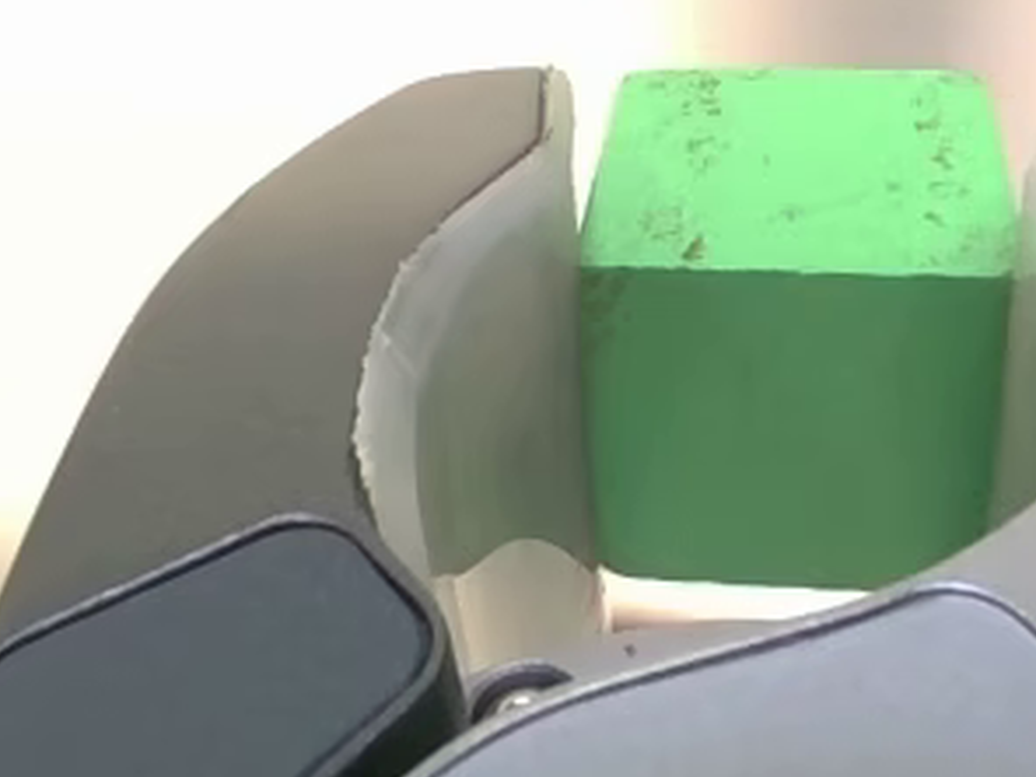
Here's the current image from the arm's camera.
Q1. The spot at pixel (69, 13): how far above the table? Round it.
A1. Its height is 0cm.

